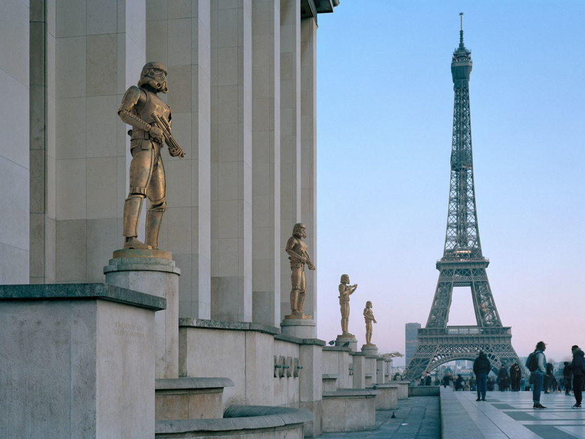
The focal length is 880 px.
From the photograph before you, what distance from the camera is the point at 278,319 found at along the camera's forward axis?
30.2 meters

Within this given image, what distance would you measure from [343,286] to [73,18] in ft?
77.6

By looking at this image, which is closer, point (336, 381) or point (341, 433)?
point (341, 433)

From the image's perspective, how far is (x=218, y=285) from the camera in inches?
1018

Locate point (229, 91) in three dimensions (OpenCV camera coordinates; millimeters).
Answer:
(-1885, -3798, 26240)

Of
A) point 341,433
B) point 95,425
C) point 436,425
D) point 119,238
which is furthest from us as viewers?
point 436,425

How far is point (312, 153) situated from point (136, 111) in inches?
1105

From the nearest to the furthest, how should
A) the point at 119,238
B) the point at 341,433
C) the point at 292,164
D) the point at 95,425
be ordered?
the point at 95,425 < the point at 119,238 < the point at 341,433 < the point at 292,164

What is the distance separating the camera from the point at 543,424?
1729cm

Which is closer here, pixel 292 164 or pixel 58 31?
pixel 58 31

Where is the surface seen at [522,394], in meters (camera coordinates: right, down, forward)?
(9.37, 7.15, 36.08)

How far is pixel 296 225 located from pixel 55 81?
765 cm

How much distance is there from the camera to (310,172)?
1573 inches

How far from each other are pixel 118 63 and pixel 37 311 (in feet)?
37.1

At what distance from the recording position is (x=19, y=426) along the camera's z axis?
7.41 metres

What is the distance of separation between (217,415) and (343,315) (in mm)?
28923

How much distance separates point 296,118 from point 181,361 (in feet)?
78.2

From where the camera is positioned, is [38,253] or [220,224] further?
[220,224]

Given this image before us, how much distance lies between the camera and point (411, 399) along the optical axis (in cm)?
5222

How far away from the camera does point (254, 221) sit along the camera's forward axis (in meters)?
29.8

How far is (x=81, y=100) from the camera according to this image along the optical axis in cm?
1821

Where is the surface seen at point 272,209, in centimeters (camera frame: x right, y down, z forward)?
(-68, -34, 2973)

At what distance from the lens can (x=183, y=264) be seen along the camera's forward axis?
21.3m
